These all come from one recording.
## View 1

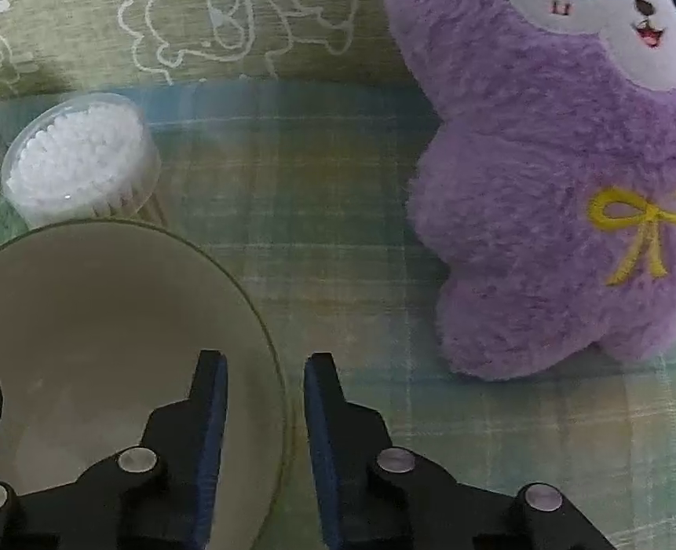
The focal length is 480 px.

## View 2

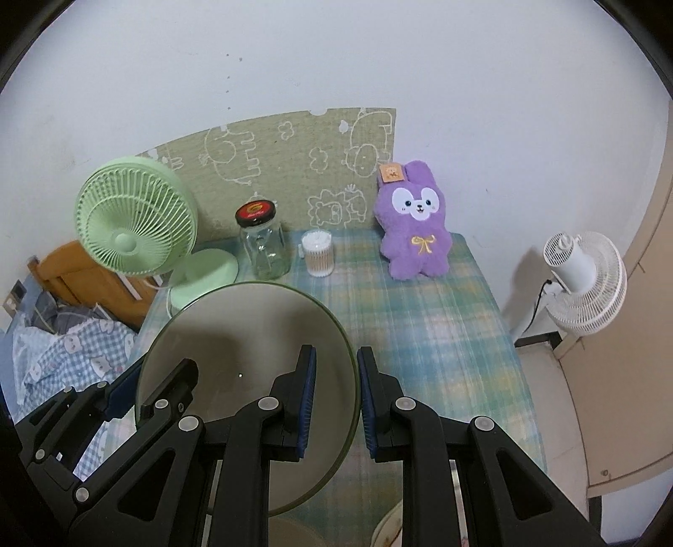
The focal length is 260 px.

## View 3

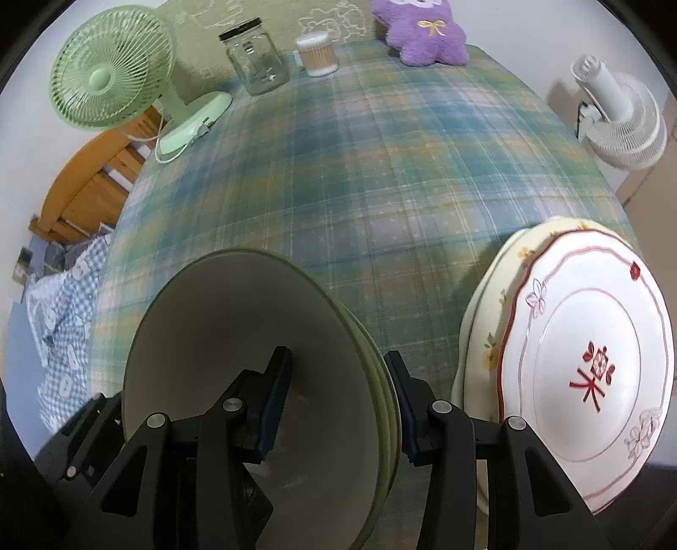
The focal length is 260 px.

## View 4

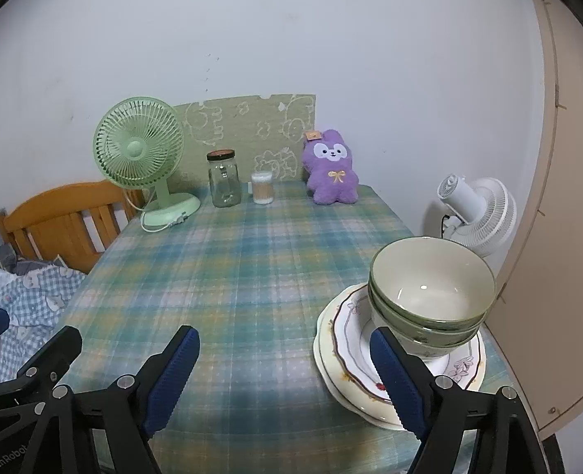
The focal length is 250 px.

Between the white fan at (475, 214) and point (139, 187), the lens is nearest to point (139, 187).
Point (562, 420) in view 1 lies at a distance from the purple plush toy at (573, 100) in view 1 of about 0.12 m.
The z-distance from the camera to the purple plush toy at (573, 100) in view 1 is 0.12 m.
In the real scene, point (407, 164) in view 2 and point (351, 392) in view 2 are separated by 0.46 m, point to point.
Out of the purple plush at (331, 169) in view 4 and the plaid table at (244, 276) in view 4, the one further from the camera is the purple plush.
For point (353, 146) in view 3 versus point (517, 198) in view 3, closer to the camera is point (517, 198) in view 3.
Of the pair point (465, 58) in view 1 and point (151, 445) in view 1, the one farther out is point (465, 58) in view 1.
